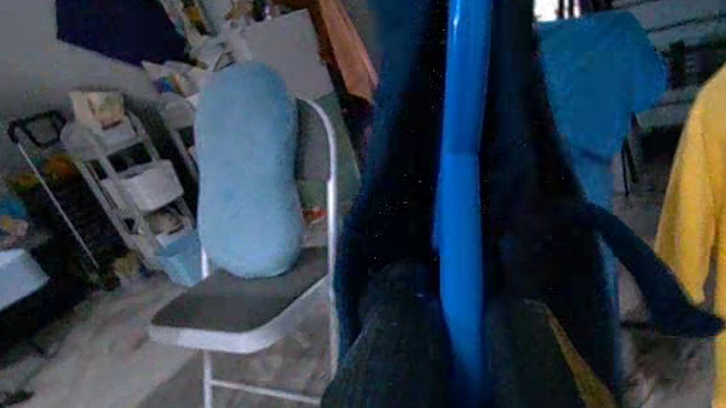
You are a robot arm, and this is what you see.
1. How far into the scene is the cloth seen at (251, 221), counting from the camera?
103 centimeters.
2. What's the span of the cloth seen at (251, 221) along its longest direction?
43 centimeters.
